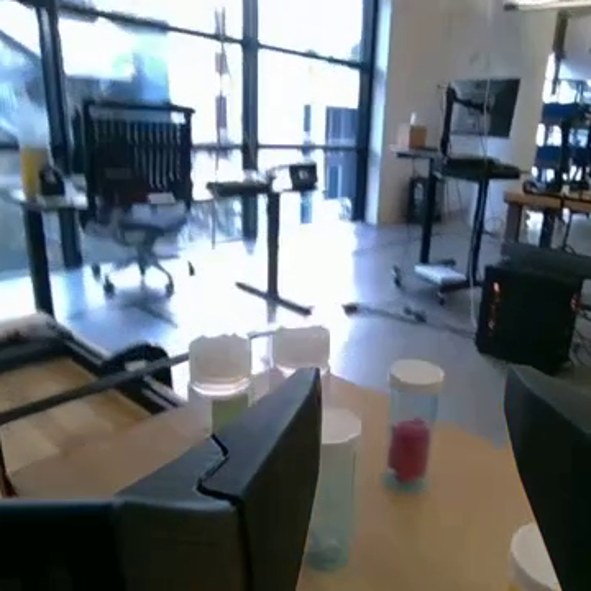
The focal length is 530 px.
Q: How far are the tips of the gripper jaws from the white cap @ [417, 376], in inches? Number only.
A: 5.7
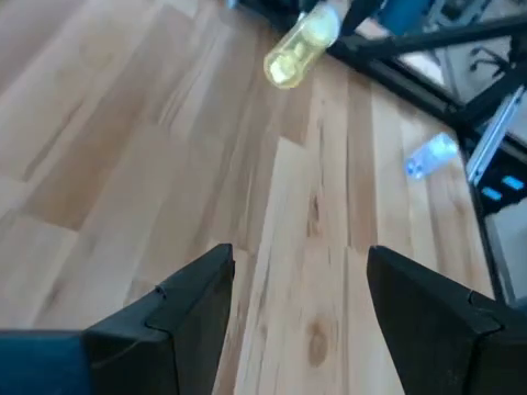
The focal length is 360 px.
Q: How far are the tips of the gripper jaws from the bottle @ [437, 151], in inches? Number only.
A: 15.0
